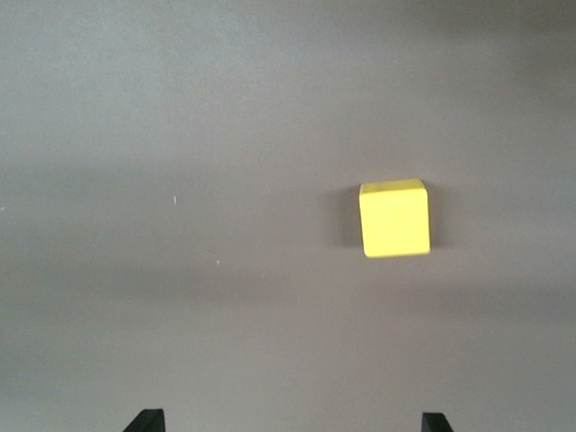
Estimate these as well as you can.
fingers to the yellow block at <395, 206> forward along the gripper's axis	6.6 in
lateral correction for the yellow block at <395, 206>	right
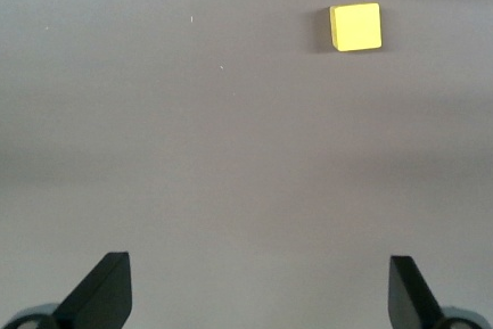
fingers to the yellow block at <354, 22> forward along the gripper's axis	13.4 in
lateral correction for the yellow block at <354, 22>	right
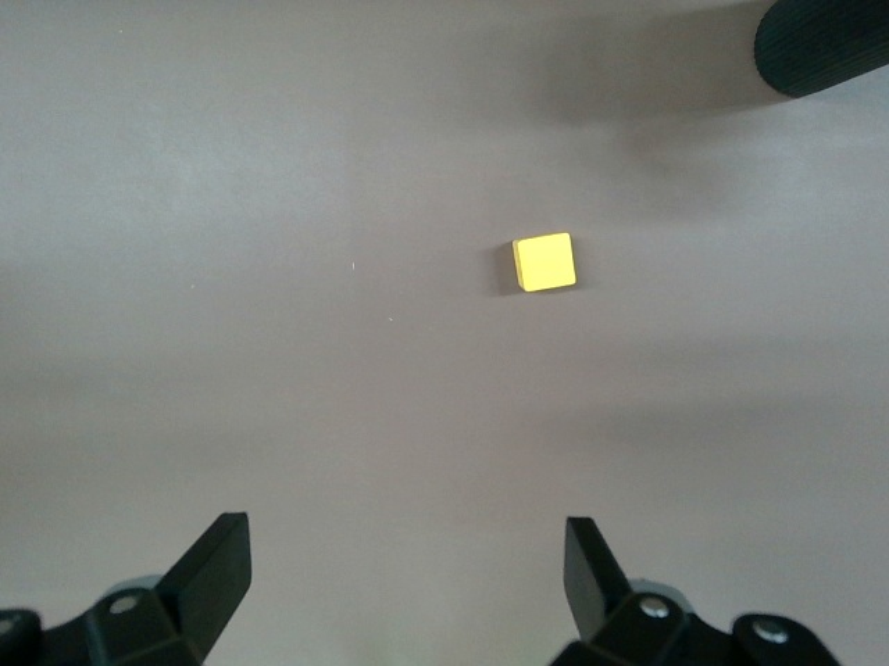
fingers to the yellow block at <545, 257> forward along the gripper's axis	14.1 in
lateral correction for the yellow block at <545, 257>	right
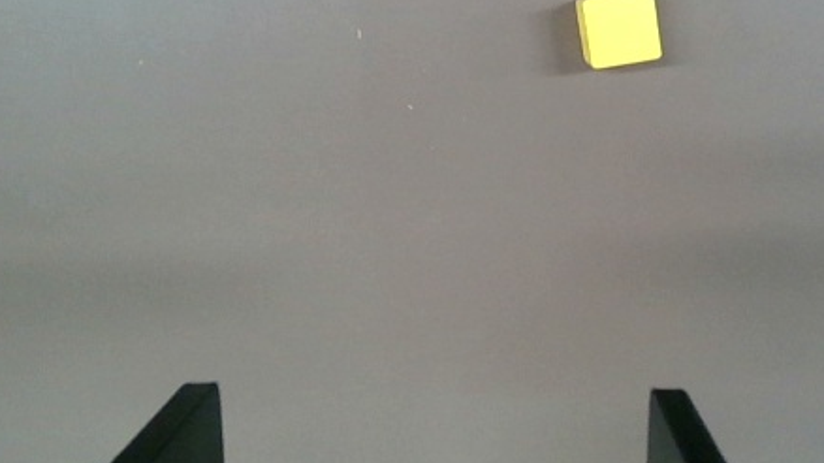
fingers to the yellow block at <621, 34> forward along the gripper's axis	14.1 in
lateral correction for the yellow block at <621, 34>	right
